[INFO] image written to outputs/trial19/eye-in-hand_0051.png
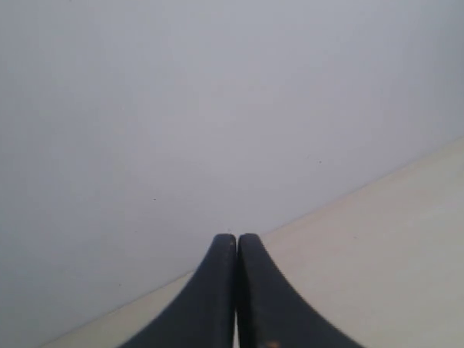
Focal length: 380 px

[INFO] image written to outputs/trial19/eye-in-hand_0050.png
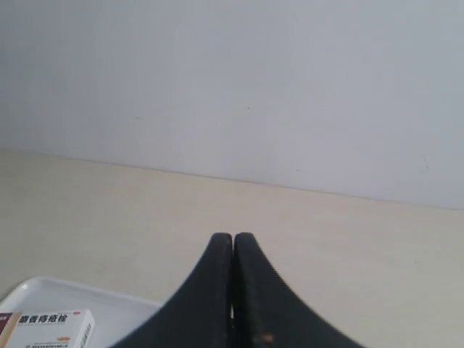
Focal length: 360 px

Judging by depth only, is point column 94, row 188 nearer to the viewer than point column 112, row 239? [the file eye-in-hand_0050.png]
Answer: No
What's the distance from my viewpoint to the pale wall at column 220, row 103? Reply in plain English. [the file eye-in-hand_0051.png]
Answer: It's roughly 632mm from the lens.
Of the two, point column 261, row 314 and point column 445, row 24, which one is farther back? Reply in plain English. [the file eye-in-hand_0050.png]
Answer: Point column 445, row 24 is deeper.
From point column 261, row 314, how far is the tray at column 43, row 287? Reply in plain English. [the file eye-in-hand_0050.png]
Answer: It comes to 545mm.
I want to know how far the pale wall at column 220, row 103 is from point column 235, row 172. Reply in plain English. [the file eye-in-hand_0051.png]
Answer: 126mm or so.
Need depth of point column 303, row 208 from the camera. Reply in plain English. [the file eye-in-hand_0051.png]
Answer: About 700mm from the camera.
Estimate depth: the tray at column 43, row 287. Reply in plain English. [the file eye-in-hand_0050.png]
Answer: The camera is 518mm from the tray at column 43, row 287.
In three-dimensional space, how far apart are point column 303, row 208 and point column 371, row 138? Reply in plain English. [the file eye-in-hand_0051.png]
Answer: Around 173mm, point to point.
